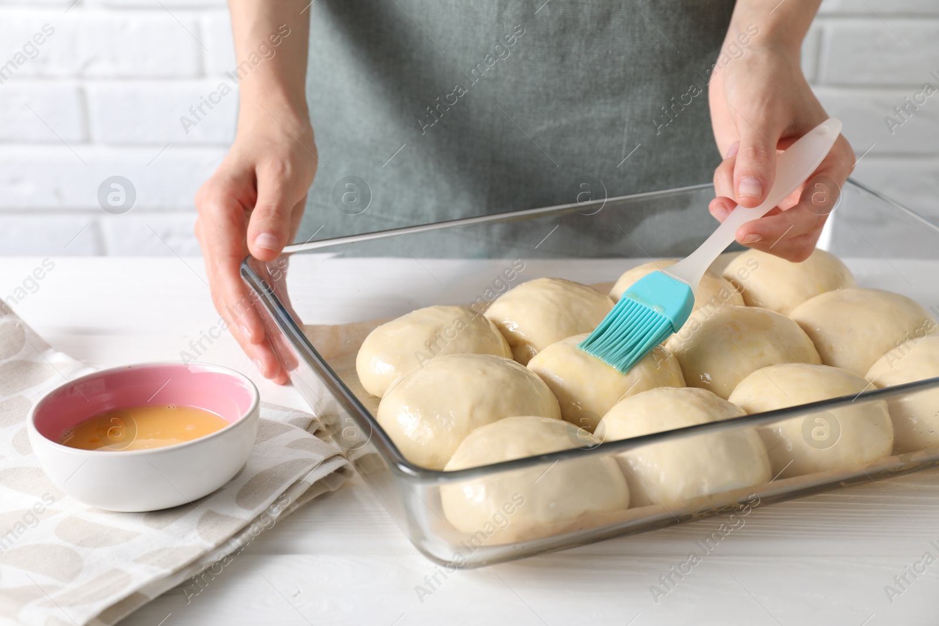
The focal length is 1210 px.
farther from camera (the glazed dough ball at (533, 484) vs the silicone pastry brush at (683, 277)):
the silicone pastry brush
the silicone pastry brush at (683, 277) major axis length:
18.2 centimetres
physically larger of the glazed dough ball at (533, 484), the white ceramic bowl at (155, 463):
the white ceramic bowl
